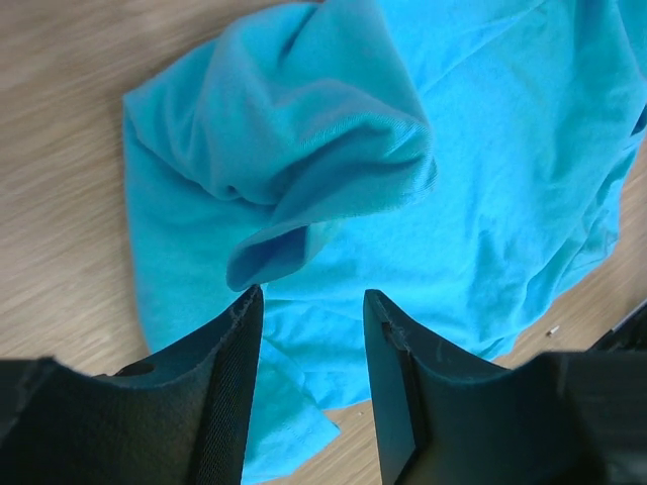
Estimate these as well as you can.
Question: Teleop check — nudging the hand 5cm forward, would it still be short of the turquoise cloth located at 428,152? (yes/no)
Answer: no

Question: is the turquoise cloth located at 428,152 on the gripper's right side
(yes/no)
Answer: yes

